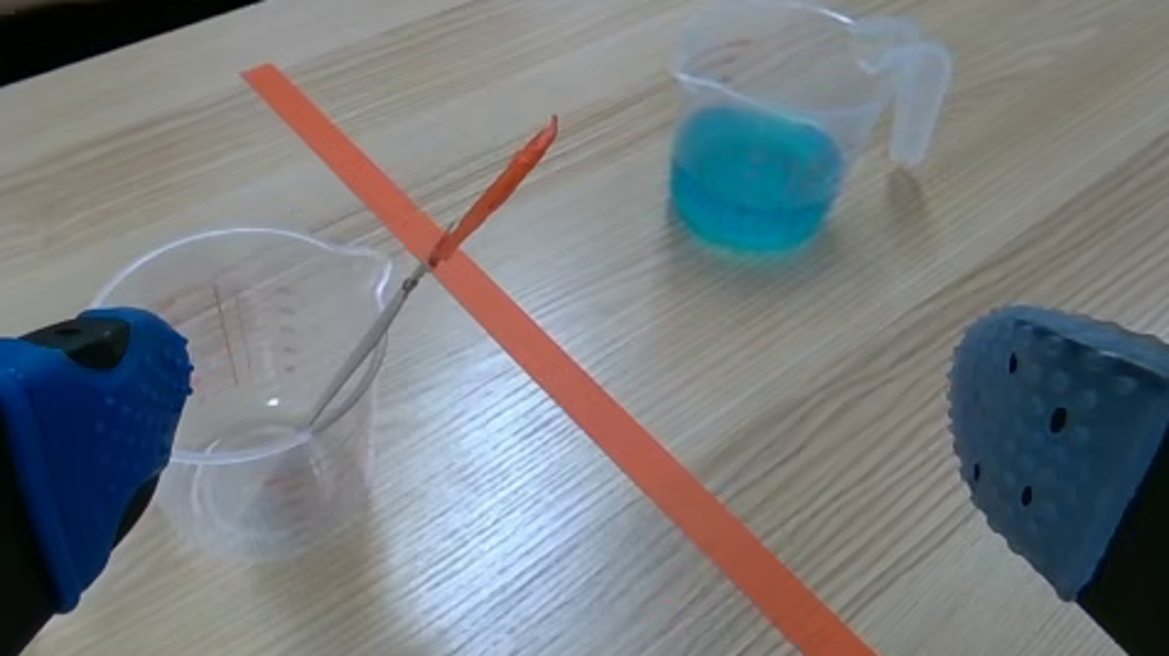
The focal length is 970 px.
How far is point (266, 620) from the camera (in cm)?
32.3
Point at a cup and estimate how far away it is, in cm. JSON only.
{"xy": [789, 82], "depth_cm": 46.1}
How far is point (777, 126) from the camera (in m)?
0.392
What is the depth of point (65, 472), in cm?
9.1
